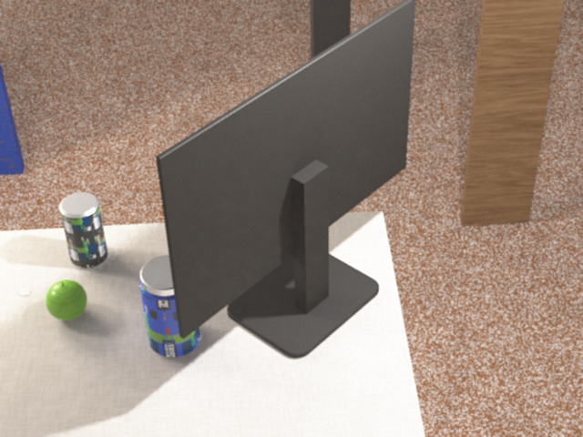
> What's the straight distance from the jar located at column 163, row 310 over to the monitor located at column 289, row 189 (meters)? A rough figure will do.
0.3 m.
> Can you tell how far the can located at column 84, row 229 is from the camera (meters)? A rough figure will do.
1.8 m.
> Where along the depth axis is the jar located at column 163, row 310, counting from the camera (meters)? A rough figure will do.
1.6 m.
> If you measured from the camera, would the point at column 243, row 321 or the point at column 137, row 184 be closer?
The point at column 243, row 321.
